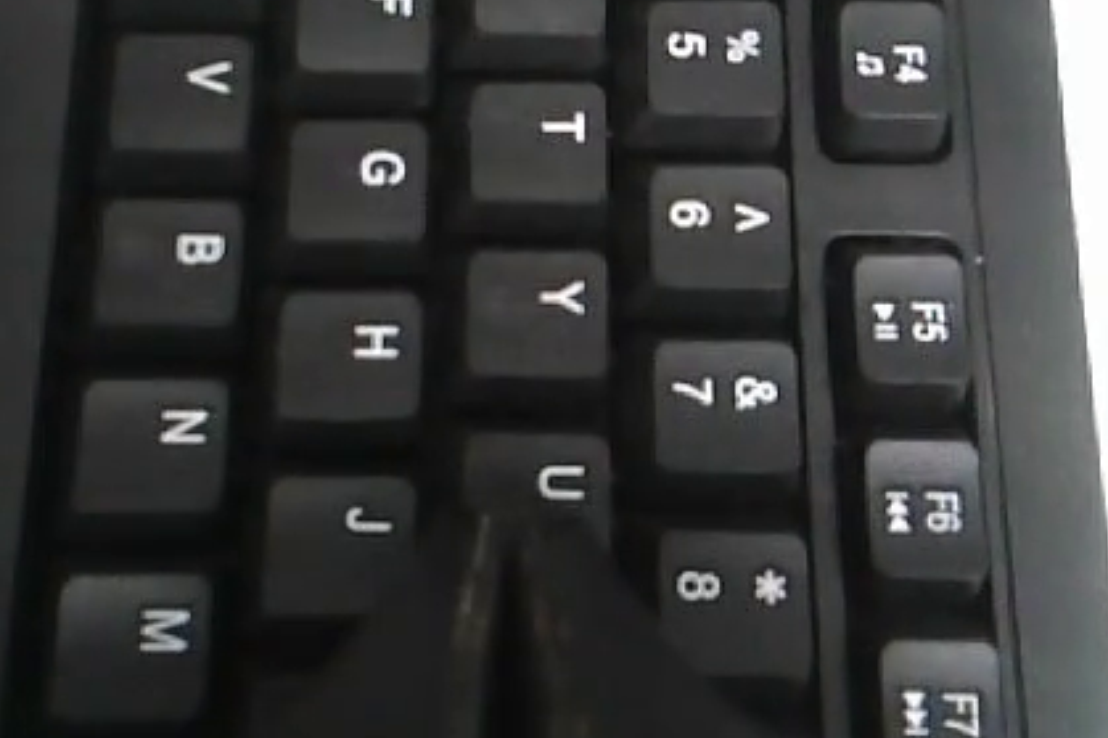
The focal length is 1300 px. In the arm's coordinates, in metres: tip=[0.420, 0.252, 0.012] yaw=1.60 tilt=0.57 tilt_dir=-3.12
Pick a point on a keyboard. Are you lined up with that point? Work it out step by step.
Keyboard: at (313, 136)
Going straight down, the gripper lands at: (507, 668)
Gap right in the picture: about -0.020 m
Gap up in the picture: about 0.053 m
Picture right, in the arm's axes = (cos(yaw), sin(yaw)) = (cos(1.60), sin(1.60)) = (-0.029, 1.000)
Picture up, in the arm's axes = (-sin(yaw), cos(yaw)) = (-1.000, -0.029)
Move = gap right * picture right + gap up * picture up = -0.020 * (-0.029, 1.000) + 0.053 * (-1.000, -0.029) = (-0.052, -0.022) m
Goal = tip + move = (0.420, 0.252) + (-0.052, -0.022) = (0.368, 0.230) m
Length of the move = sqrt((-0.052)^2 + (-0.022)^2) = 0.056 m
Lined up (within 0.02 m)? 0.056 >= 0.02, so no
